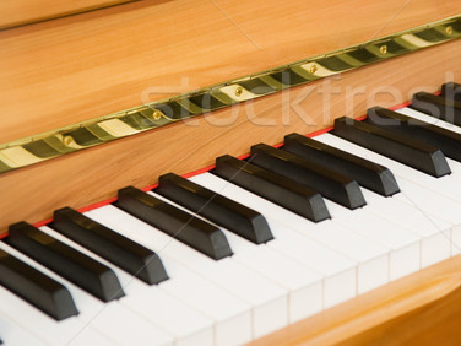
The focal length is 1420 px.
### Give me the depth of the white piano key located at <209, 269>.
About 81.0cm.

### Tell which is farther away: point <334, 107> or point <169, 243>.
Point <334, 107>.

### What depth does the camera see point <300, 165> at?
About 90.2cm.

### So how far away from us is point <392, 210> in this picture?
About 86.4cm.

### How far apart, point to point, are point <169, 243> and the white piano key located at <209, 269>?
About 3.8cm.

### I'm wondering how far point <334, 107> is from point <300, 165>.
About 8.6cm.

